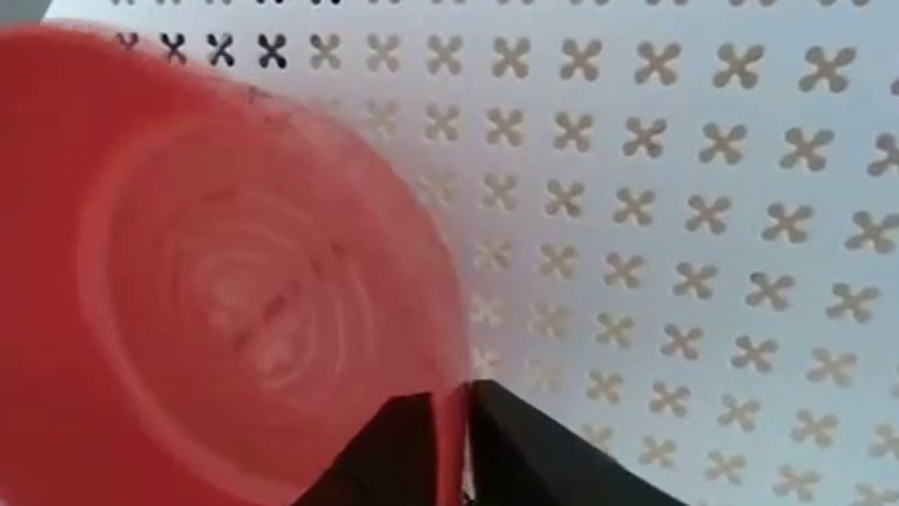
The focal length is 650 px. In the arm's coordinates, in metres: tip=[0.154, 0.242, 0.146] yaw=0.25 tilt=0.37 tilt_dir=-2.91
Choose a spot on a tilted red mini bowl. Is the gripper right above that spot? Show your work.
Tilted red mini bowl: at (117, 304)
Spot straight below the gripper: (472, 354)
Offset right in the image ≈ -0.080 m
Offset up in the image ≈ 0.003 m
Image right, in the arm's axes = (cos(yaw), sin(yaw)) = (cos(0.25), sin(0.25)) = (0.969, 0.247)
Image up, in the arm's axes = (-sin(yaw), cos(yaw)) = (-0.247, 0.969)
Move = offset right * image right + offset up * image up = -0.080 * (0.969, 0.247) + 0.003 * (-0.247, 0.969) = (-0.078, -0.017) m
New position = tip + move = (0.154, 0.242) + (-0.078, -0.017) = (0.076, 0.225) m
Length of the move = sqrt((-0.078)^2 + (-0.017)^2) = 0.080 m
Lined up (within 0.02 m)? 0.080 >= 0.02, so no
